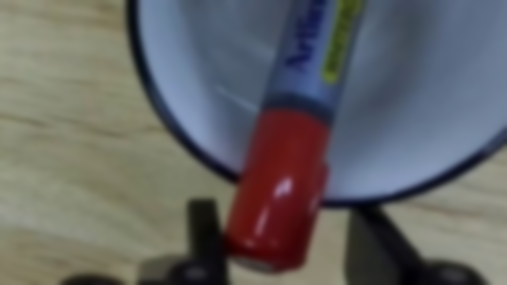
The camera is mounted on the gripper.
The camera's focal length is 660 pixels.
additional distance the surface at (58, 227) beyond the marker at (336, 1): 4.4 inches.
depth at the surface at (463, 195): 10.5 inches.
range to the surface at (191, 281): 4.8 inches.
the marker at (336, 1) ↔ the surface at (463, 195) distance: 5.2 inches.
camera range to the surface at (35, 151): 10.2 inches.
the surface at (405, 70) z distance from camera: 7.8 inches.
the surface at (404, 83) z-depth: 7.7 inches.
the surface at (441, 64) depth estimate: 7.4 inches.
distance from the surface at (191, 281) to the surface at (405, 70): 4.1 inches.
